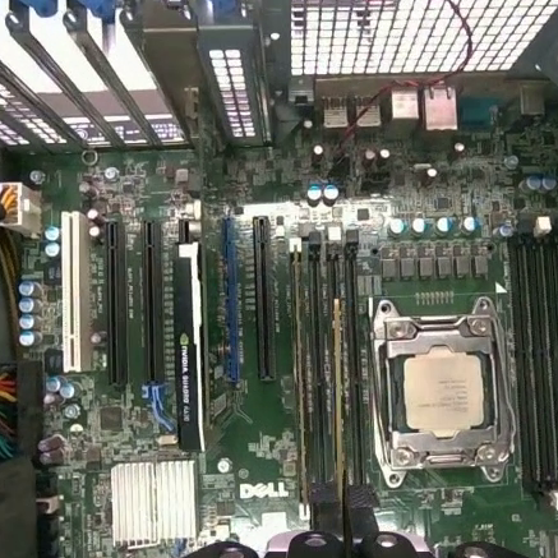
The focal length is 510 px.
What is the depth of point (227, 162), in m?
0.289
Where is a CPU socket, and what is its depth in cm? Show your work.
Location: (441, 390)
Edges: (436, 316), (446, 468)
Size in the image = sqrt((446 - 436)^2 + (468 - 316)^2) = 152 px
Physical size: about 8.3 cm
Depth = focal length * physical size / size in the image = 510 * 8.3 / 152 = 27.8 cm
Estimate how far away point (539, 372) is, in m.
0.282
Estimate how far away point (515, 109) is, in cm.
27.5
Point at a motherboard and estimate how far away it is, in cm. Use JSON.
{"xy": [293, 328], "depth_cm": 28.2}
